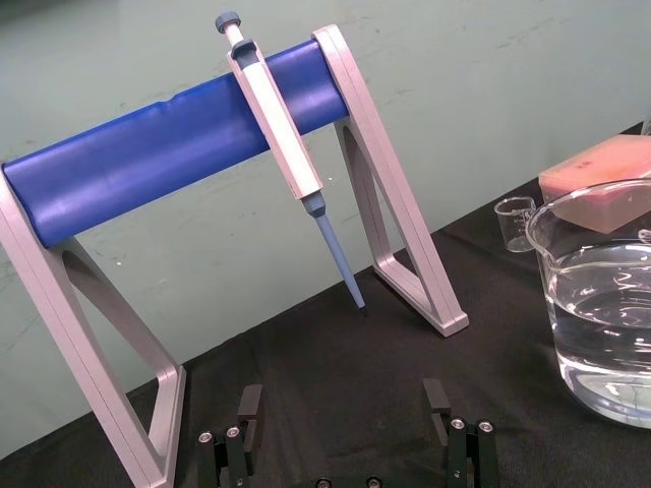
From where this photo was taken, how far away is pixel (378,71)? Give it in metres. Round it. 0.75 m.
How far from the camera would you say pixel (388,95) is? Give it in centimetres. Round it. 77 cm.
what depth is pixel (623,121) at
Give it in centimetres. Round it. 101 cm.
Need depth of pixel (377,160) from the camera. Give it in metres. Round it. 0.35 m.
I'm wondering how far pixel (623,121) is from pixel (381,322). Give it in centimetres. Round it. 99 cm.
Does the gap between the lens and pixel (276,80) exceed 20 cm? Yes.
